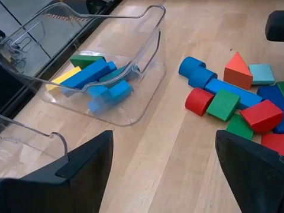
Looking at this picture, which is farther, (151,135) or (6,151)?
(6,151)

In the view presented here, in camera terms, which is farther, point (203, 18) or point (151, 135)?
point (203, 18)

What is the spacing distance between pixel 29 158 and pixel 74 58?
19.4cm

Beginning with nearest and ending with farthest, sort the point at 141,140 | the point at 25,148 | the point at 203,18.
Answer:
1. the point at 141,140
2. the point at 25,148
3. the point at 203,18

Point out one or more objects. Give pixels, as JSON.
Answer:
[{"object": "filled bin", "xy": [143, 77]}]

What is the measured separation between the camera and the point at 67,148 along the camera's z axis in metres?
0.284

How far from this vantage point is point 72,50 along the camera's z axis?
44.6 cm

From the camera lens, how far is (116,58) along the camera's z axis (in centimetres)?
40.0

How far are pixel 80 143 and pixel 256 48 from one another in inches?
13.18

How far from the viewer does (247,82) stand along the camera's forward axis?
0.270 m

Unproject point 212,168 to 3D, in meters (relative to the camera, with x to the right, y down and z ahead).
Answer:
(0.083, 0.073, 0.223)

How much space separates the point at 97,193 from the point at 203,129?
201mm

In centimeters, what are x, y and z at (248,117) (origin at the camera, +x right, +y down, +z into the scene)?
(12.8, 1.3, 22.8)

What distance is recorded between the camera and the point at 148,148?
257mm

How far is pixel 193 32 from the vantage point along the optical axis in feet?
1.297

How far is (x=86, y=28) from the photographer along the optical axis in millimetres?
476

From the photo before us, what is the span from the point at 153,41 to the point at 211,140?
15.1 cm

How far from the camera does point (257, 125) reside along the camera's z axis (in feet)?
0.722
